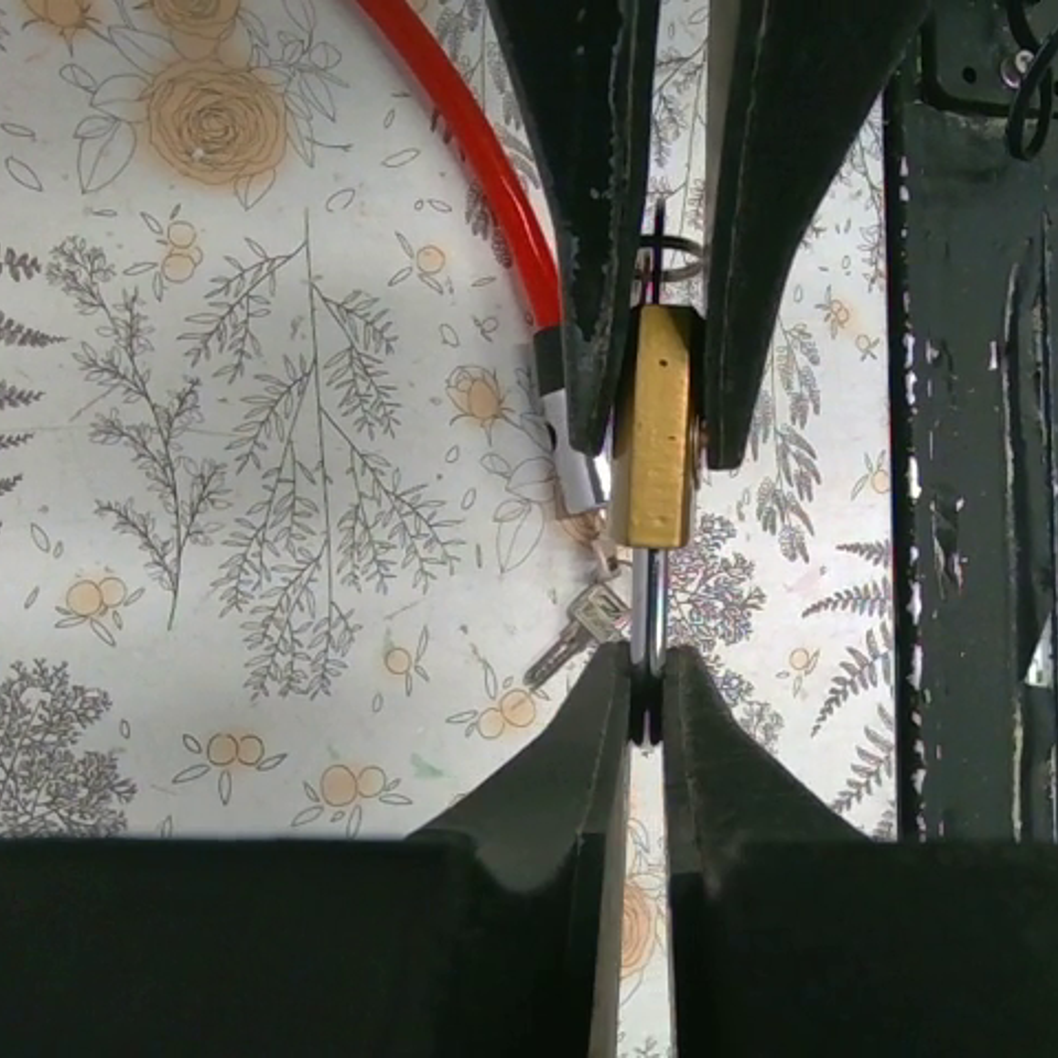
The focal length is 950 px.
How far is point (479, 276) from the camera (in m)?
0.317
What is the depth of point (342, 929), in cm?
3.2
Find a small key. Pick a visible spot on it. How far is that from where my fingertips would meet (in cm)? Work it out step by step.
Where the fingertips would meet: pixel (649, 658), depth ≈ 14.9 cm
Small key: pixel (598, 611), depth ≈ 32.3 cm
Forward = object depth - fingertip depth = 32.3 - 14.9 = 17.4 cm
Right of the fingertips ≈ -2.0 cm
Down from the fingertips ≈ 0.6 cm
Straight-line distance = √(forward² + right² + down²) = √(17.4² + (-2.0)² + 0.6²) = 17.5 cm
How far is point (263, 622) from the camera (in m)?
0.295
